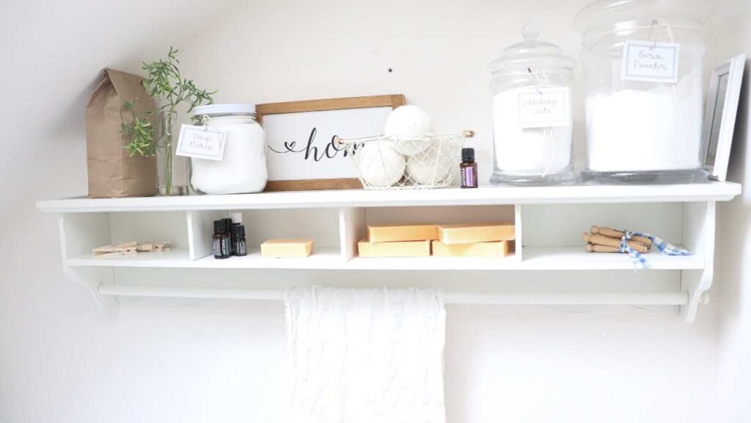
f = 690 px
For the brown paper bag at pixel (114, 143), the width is 12.9 centimetres.
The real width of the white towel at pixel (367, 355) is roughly 27.7 centimetres.
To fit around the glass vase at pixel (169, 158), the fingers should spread 5.7 centimetres.
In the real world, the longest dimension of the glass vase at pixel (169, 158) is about 16.5 centimetres.
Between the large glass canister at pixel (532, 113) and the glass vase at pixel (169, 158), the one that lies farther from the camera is the glass vase.
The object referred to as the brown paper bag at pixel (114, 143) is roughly 22.7 centimetres long.
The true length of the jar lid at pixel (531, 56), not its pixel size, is 13.7 centimetres.
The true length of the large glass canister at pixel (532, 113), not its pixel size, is 24.8 centimetres.
